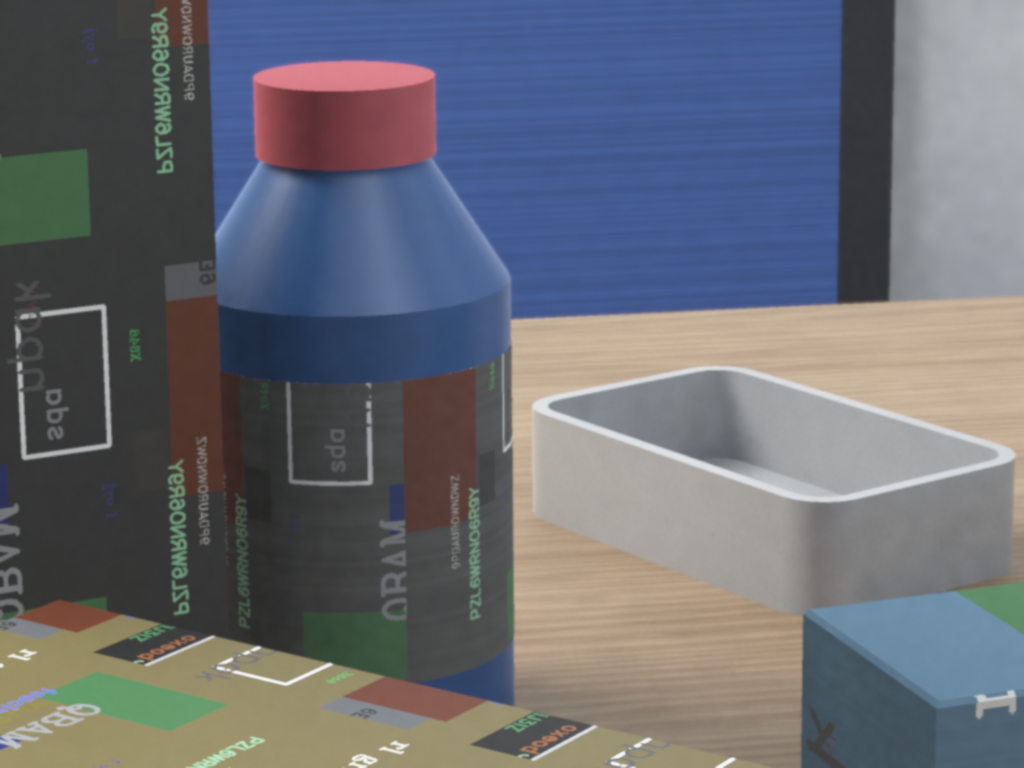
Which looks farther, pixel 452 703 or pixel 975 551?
pixel 975 551

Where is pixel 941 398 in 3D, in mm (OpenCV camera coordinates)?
(101, 3, 774)

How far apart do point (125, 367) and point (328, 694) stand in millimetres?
95

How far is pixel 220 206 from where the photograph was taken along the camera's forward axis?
2.26 m

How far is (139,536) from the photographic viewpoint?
1.606 ft

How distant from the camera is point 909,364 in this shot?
31.72 inches

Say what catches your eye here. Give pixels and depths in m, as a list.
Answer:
- bottle (365,391): 0.529 m

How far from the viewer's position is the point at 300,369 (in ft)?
1.73

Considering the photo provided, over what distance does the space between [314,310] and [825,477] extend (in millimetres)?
194

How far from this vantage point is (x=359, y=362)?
0.53 meters

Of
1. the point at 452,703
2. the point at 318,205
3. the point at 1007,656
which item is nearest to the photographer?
the point at 452,703

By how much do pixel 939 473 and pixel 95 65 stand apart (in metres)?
0.22

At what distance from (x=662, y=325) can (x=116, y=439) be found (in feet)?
1.24

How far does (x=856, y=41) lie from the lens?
2936 mm

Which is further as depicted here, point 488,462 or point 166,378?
point 488,462

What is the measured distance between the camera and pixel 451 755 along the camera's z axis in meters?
0.38

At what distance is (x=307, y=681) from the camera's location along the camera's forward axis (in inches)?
16.06

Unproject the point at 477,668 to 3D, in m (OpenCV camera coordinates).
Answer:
(-0.006, 0.048, 0.551)
